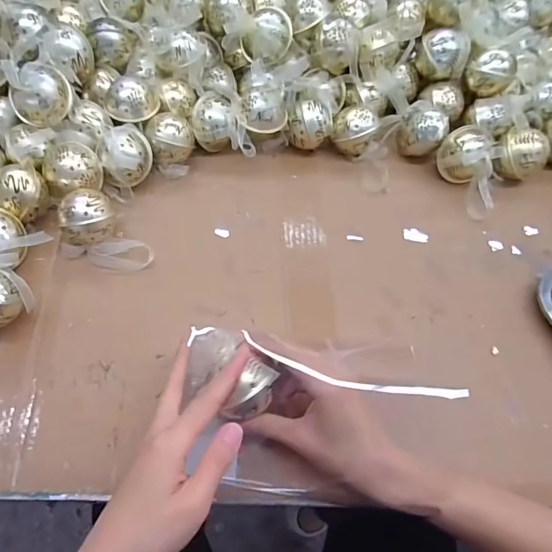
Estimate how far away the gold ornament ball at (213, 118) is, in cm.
48.3
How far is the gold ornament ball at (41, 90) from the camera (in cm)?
42.7
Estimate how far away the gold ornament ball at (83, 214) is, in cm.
40.8
